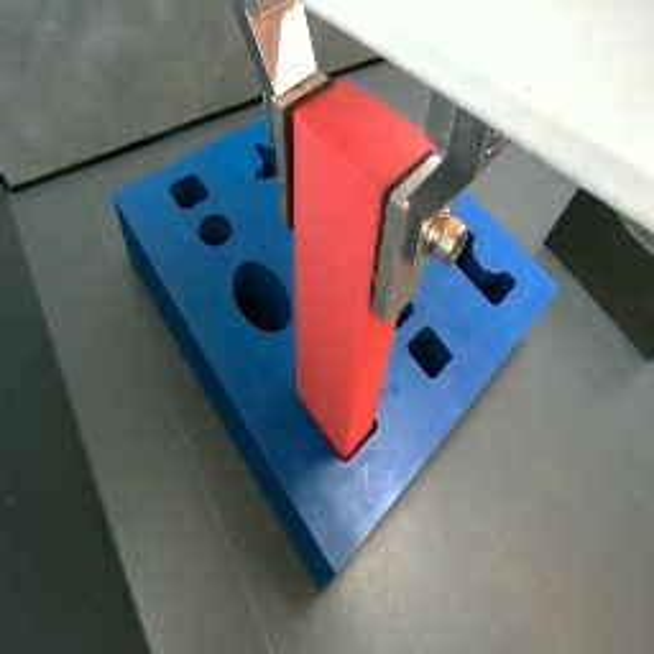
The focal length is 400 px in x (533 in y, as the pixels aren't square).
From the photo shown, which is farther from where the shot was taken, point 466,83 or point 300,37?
point 300,37

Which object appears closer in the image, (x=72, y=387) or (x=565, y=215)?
(x=72, y=387)

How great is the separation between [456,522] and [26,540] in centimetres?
23.2

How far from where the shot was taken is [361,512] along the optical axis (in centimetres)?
20.1

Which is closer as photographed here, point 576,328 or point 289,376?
point 289,376

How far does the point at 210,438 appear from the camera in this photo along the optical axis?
10.15 inches

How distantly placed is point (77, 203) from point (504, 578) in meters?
0.376

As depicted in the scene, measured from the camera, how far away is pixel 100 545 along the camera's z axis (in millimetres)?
212

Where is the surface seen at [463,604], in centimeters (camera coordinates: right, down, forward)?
(8.6, 12.3, 23.8)

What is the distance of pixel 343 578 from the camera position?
23.4 centimetres

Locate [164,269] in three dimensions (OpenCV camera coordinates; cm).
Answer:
(-9.5, -2.8, 24.6)

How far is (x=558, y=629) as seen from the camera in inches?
9.41

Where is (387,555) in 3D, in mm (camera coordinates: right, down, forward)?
(41, 103, 243)

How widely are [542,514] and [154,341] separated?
0.283 m

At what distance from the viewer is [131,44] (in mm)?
344

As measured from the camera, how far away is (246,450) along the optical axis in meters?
0.234

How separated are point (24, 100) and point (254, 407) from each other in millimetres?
275

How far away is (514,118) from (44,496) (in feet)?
0.728

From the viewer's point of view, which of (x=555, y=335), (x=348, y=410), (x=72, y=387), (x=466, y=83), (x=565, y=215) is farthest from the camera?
(x=565, y=215)

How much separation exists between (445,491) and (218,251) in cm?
19.1

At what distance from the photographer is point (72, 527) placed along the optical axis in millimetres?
197

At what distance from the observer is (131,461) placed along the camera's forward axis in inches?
9.61

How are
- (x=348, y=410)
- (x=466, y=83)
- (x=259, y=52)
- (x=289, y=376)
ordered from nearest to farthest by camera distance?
(x=466, y=83) < (x=259, y=52) < (x=348, y=410) < (x=289, y=376)
